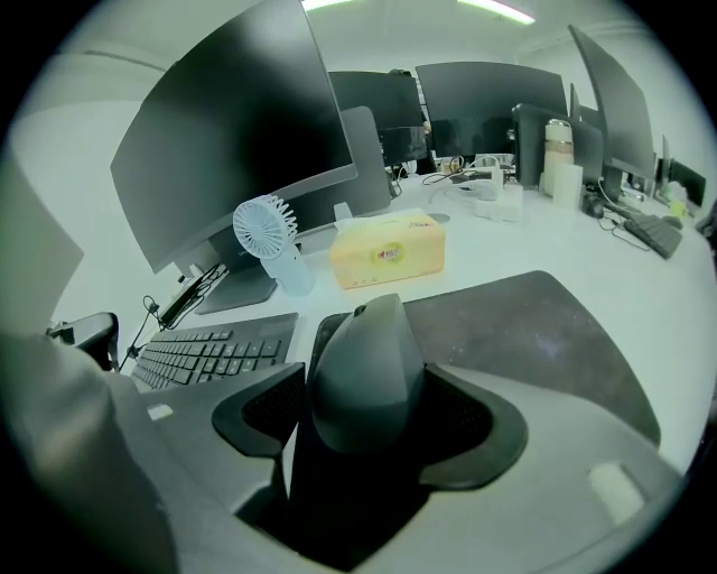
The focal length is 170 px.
Need the closer of the point at (417, 137) and the point at (337, 174) to the camera.
A: the point at (417, 137)
B: the point at (337, 174)
-> B
Need the closer of the yellow tissue box seen at (387, 251) and the mouse seen at (363, 358) to the camera.
A: the yellow tissue box
B: the mouse
-> B
Need the closer of the point at (368, 377) and the point at (276, 323) to the camera.
A: the point at (276, 323)
B: the point at (368, 377)
-> B
Need the closer of the point at (290, 261) and the point at (341, 192) to the camera.
A: the point at (341, 192)
B: the point at (290, 261)
-> B
